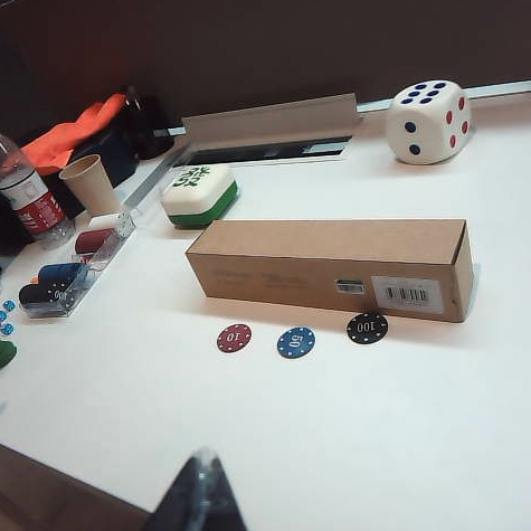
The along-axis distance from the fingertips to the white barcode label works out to 31.7 cm.
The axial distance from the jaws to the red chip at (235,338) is 35.2 cm.
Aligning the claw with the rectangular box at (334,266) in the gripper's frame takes 8.1 cm right and 17.3 cm down.
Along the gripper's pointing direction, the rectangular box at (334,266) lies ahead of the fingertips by 34.6 cm.
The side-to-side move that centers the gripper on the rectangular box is 8.1 cm right.
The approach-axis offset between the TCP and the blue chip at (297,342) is 32.1 cm.
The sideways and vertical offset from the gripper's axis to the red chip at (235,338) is 1.5 cm left and 26.8 cm down.
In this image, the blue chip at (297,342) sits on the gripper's right.
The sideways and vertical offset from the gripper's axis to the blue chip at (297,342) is 4.8 cm right and 24.6 cm down.
